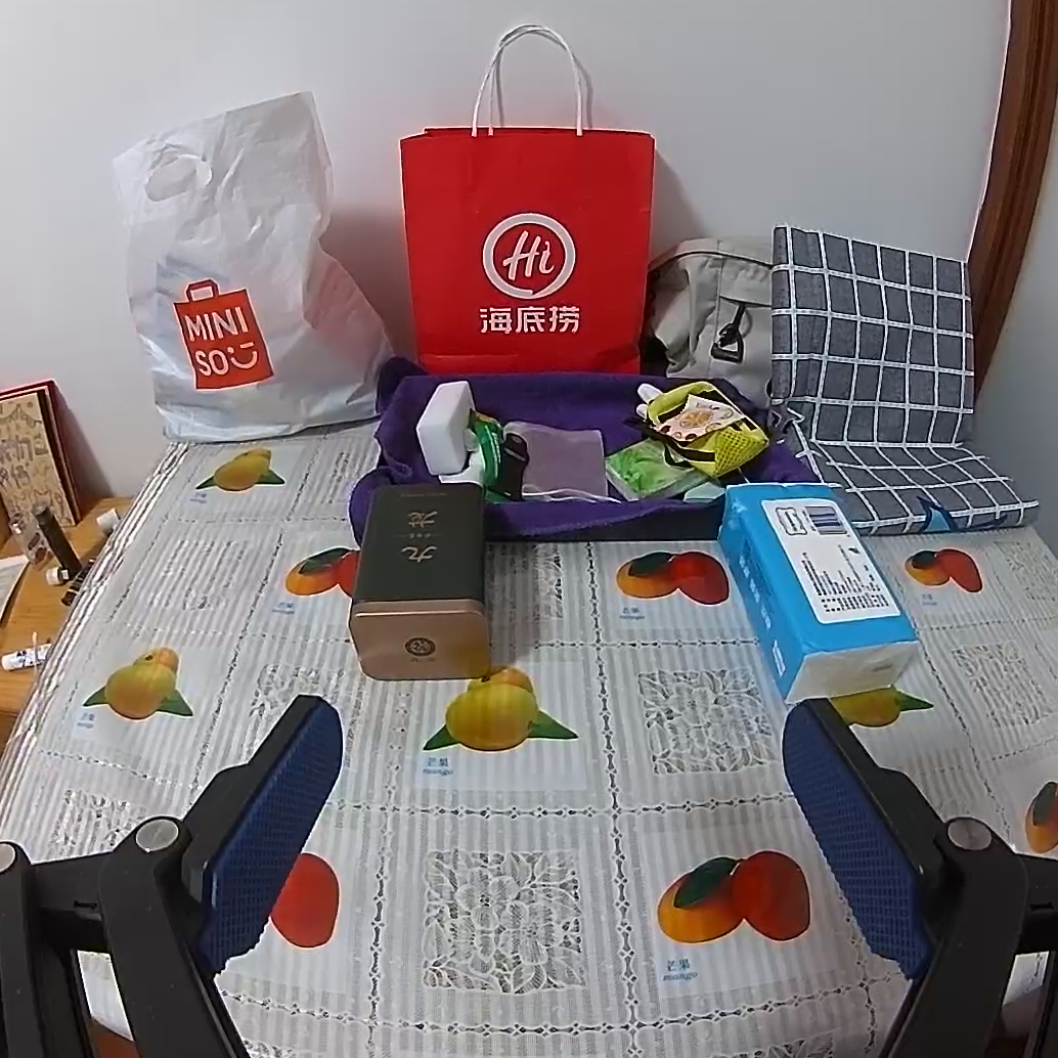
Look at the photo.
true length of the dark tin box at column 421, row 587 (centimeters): 13
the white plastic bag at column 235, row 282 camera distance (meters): 0.44
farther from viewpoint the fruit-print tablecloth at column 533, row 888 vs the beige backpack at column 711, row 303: beige backpack
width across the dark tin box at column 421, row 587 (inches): 3
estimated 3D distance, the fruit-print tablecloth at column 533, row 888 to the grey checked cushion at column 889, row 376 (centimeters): 57
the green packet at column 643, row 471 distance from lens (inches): 20
